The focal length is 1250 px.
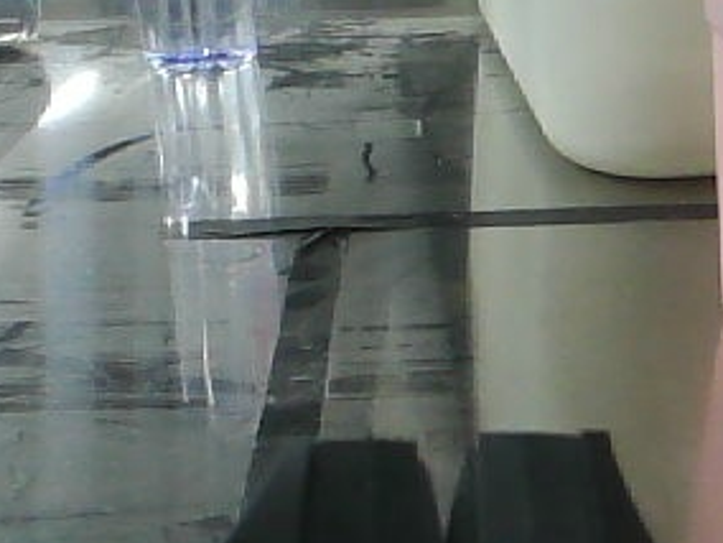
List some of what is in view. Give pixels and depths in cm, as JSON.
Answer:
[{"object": "shelf", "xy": [44, 386], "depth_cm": 34.3}]

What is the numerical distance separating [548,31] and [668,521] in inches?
9.35

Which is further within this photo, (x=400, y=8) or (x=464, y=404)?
(x=400, y=8)

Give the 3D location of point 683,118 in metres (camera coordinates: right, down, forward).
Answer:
(0.116, -0.055, 0.444)

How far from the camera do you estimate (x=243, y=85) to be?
0.620 metres

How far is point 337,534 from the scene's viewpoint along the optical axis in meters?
0.097

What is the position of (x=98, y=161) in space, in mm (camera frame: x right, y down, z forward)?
(-107, -45, 521)

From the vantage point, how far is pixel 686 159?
0.455 metres

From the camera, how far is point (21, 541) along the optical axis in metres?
0.278

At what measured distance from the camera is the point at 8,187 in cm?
49.9

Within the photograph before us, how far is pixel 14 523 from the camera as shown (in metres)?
0.284

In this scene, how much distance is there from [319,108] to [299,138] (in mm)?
45

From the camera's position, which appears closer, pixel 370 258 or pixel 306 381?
pixel 306 381

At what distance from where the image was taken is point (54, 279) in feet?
1.349

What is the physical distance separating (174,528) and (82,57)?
44.6 cm

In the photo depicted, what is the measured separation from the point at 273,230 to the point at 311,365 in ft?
0.337

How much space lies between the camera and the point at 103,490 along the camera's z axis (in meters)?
0.294

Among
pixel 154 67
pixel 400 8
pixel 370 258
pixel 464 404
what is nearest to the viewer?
pixel 464 404
